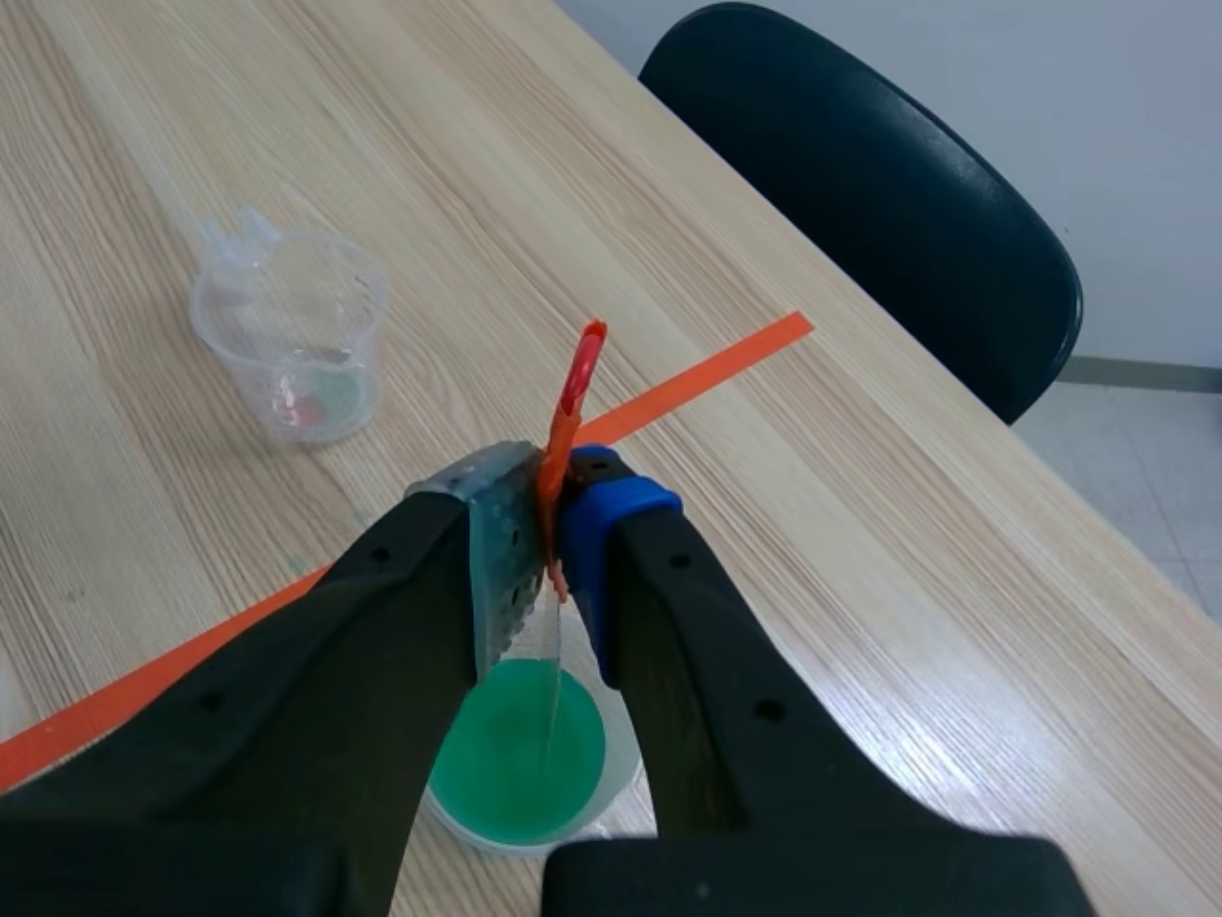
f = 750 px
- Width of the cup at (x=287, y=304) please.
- 0.09 meters.
